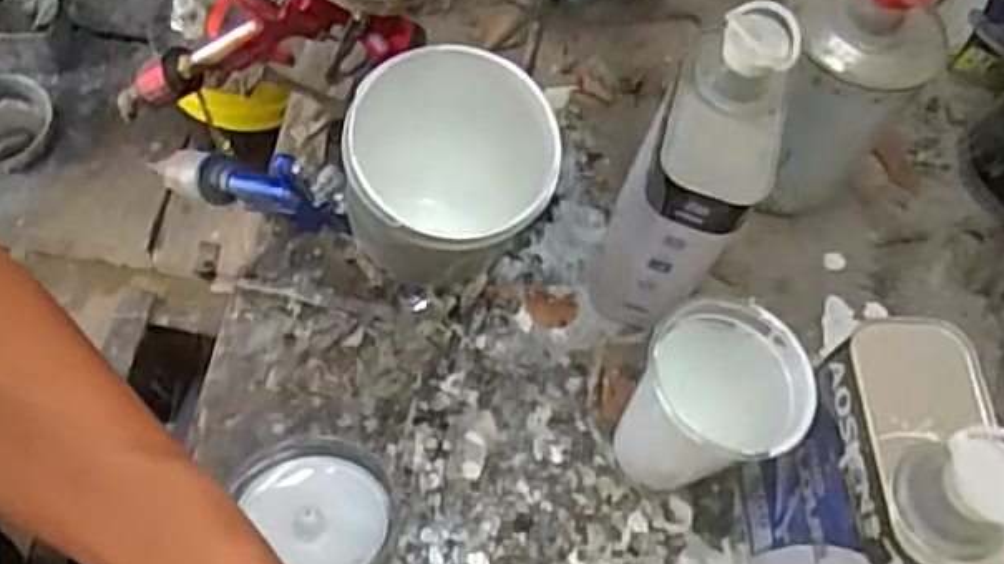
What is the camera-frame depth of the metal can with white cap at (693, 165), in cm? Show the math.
Edges: (784, 5), (621, 331)
Actual size across the view ≈ 22.5 cm
Size in pixels = √((784 - 621)² + (331 - 5)²) = 364 px
Focal length ≈ 980 px
Distance from the camera = focal length · actual size / size in pixels = 980 · 22.5 / 364 = 60.6 cm
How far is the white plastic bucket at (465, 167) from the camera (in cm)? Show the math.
Edges: (450, 44), (450, 286)
Actual size across the view ≈ 12.0 cm
Size in pixels = 286 - 44 = 242 px
Distance from the camera = focal length · actual size / size in pixels = 980 · 12.0 / 242 = 48.6 cm
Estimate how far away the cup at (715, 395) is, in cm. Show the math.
Edges: (625, 406), (817, 406)
Actual size across the view ≈ 11.2 cm
Size in pixels = 817 - 625 = 192 px
Distance from the camera = focal length · actual size / size in pixels = 980 · 11.2 / 192 = 57.2 cm
